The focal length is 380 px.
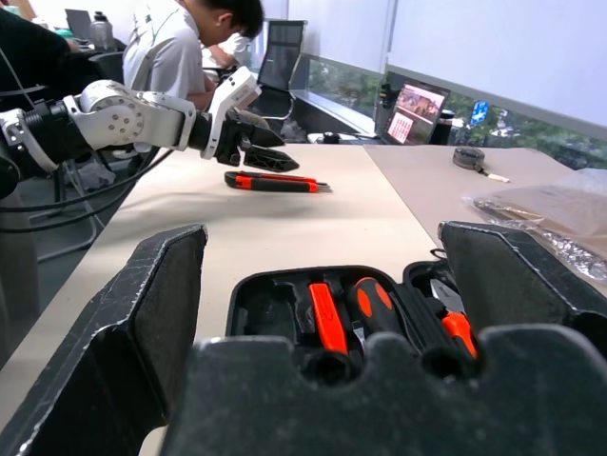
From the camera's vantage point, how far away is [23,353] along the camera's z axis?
0.272 m

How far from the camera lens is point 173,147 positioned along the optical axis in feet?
1.400

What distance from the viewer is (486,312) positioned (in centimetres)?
8.0

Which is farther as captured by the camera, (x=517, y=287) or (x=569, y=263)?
(x=569, y=263)

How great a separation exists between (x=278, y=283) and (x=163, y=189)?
0.285 metres

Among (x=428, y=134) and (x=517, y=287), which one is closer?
(x=517, y=287)

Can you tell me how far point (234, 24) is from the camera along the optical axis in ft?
3.633

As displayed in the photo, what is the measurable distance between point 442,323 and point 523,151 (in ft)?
2.299

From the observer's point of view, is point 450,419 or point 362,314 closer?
point 450,419

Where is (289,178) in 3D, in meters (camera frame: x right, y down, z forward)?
(-0.020, -0.073, 0.551)

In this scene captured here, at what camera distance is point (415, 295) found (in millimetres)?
315

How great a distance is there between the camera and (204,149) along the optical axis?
44.6 centimetres

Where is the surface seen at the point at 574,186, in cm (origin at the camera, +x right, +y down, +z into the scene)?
(39.5, -6.1, 54.7)

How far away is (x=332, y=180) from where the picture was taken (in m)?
0.608

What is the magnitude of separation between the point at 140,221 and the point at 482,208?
44.0 centimetres

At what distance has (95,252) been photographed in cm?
38.6

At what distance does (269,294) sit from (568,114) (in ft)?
2.628

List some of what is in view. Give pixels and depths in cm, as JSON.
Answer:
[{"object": "knife", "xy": [275, 183], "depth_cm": 54.0}, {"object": "person", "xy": [188, 46], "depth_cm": 103.1}]
